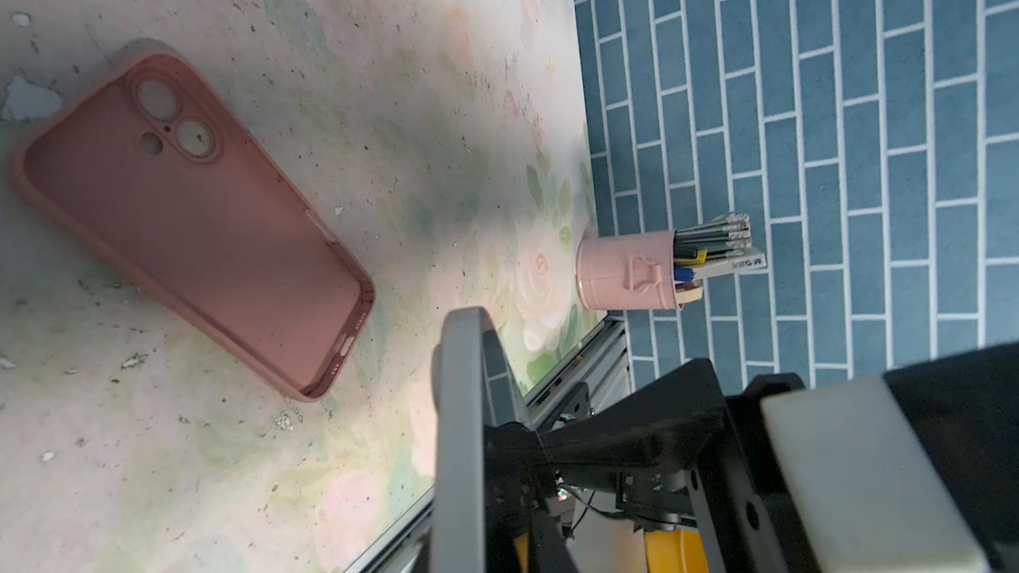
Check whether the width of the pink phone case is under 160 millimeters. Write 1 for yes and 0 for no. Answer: 1
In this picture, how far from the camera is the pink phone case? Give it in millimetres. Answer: 194 millimeters
